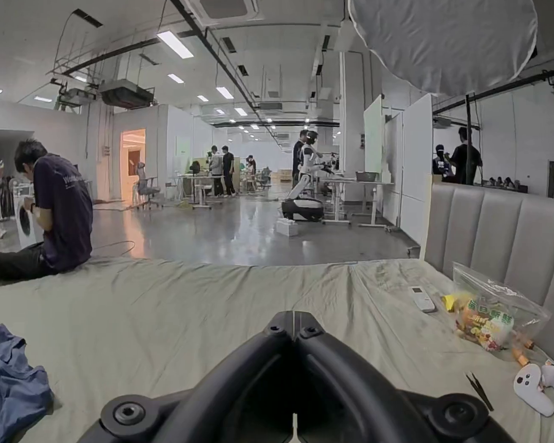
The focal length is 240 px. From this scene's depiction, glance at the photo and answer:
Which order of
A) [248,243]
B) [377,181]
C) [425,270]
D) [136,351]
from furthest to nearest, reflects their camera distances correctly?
[377,181] → [248,243] → [425,270] → [136,351]

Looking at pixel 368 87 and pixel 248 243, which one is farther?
pixel 368 87

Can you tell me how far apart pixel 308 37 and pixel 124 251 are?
6419mm

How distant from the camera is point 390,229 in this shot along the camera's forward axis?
3.256 m

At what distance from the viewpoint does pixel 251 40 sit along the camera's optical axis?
5464 millimetres

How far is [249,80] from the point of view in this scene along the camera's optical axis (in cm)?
694.3

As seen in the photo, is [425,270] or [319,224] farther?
[319,224]

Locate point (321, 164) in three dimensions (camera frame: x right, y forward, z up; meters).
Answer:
(0.745, 3.869, 0.951)

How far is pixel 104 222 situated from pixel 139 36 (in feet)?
14.228

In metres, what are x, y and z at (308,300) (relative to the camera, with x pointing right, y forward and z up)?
(0.090, 0.689, -0.237)

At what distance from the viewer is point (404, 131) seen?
283.0cm

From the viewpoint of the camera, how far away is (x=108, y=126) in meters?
5.978

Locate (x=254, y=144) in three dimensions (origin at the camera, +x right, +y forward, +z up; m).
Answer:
(-0.691, 6.857, 2.271)

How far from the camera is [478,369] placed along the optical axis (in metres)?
0.312

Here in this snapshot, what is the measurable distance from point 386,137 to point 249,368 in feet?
13.982

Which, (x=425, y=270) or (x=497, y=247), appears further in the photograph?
(x=425, y=270)

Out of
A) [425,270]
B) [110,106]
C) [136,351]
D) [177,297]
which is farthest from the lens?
[110,106]

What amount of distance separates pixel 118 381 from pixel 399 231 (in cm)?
362.8

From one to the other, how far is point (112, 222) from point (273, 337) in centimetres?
506.1

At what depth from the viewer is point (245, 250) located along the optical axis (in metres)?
2.680

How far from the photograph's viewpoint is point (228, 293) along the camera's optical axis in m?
0.730

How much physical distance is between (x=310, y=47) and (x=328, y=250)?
228.91 inches

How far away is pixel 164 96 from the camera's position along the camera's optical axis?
644.2 cm
